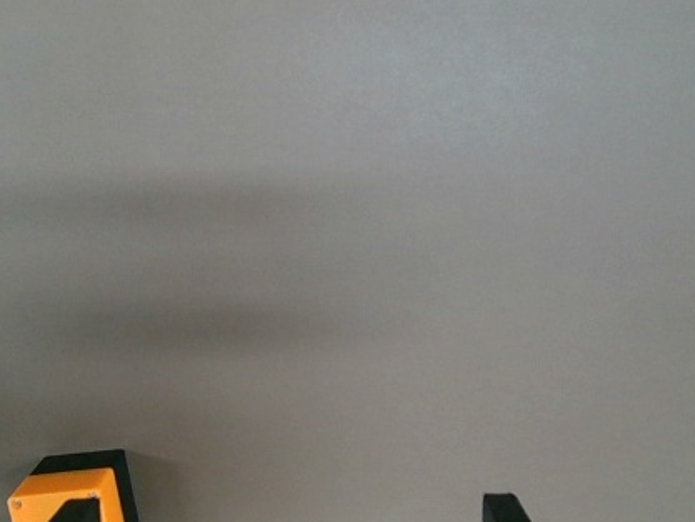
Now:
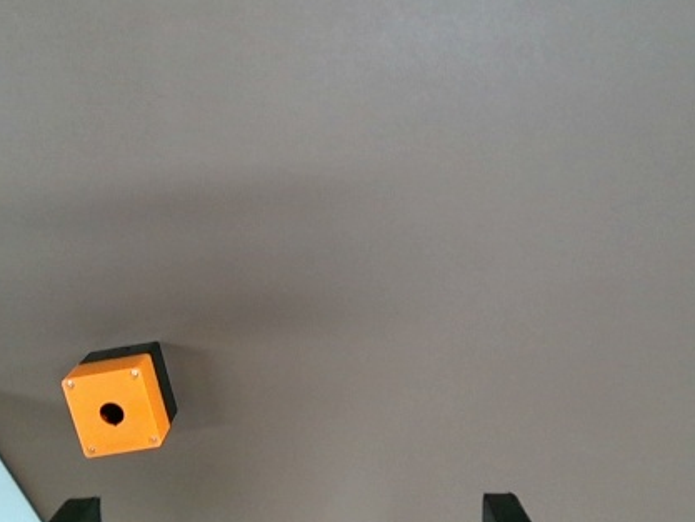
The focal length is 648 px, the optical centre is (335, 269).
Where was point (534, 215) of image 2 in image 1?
[550, 337]
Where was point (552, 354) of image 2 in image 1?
[561, 487]
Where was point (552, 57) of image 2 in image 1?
[580, 170]
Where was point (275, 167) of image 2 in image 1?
[269, 268]
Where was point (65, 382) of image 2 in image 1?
[12, 500]
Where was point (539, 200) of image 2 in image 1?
[556, 322]
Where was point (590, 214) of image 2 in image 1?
[611, 339]
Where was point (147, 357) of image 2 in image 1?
[109, 473]
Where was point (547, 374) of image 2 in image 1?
[554, 508]
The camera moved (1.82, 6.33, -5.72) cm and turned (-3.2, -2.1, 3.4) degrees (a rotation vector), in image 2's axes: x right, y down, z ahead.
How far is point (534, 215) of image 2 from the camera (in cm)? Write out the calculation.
Match in image 1: (550, 337)
Lens distortion: small
Corrected for the turn = (550, 337) rotated by (3.2, 2.1, -3.4) degrees = (578, 288)
Shift in y = 288 - 215 = 73 px
Pixels from centre = 288 - 269 = 19 px
Depth = (focal length * move down - pixels from centre * move ahead) / shift = (648 * 6.33 - 19 * (-5.72)) / 73 = (4101.84 - (-108.68)) / 73 = 4210.52 / 73 = 57.7 cm
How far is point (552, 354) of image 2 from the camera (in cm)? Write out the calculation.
Match in image 1: (561, 487)
Lens distortion: small
Corrected for the turn = (561, 487) rotated by (3.2, 2.1, -3.4) degrees = (596, 436)
Shift in y = 436 - 354 = 82 px
Pixels from centre = 436 - 269 = 167 px
Depth = (focal length * move down - pixels from centre * move ahead) / shift = (648 * 6.33 - 167 * (-5.72)) / 82 = (4101.84 - (-955.24)) / 82 = 5057.08 / 82 = 61.7 cm
